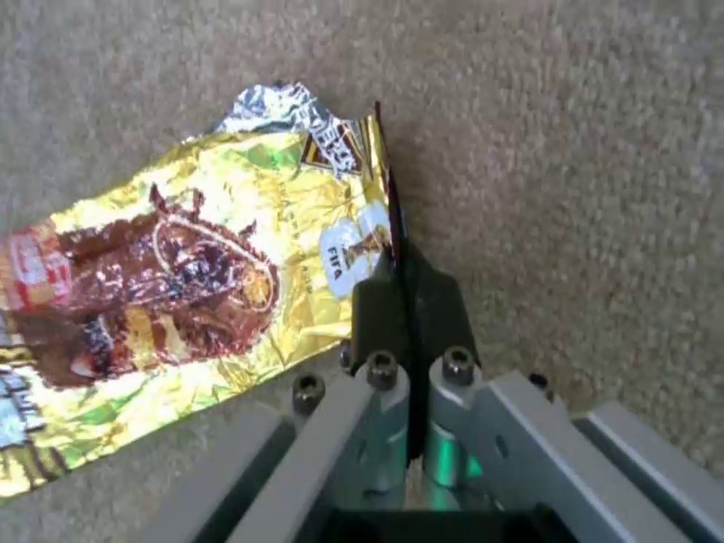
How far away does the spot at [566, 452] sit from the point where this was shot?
about 6.3 centimeters

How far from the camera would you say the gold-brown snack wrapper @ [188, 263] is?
about 13.8 centimeters

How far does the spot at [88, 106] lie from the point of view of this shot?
about 17.2 centimeters

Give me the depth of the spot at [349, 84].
about 13.3 centimeters

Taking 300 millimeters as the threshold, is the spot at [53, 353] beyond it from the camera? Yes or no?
no

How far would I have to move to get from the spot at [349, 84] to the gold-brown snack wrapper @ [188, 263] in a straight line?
about 7.8 centimeters

